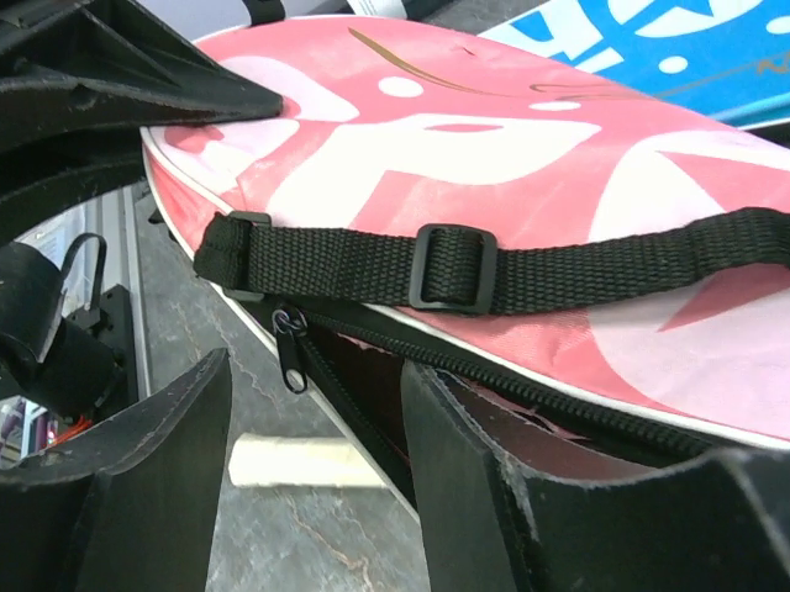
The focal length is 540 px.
Given the fingertips' 3 inches straight-line range, does the black strap at x=442, y=270 lie in range?
1: Yes
2: No
=> 1
Which way — right or left — should the gripper move to line up with the pink bag at x=438, y=128?
1: left
2: right
=> 2
Please state whether the pink bag at x=438, y=128 is down or up from the black strap at x=442, y=270 in the image frame.
1: up
2: down
=> 1
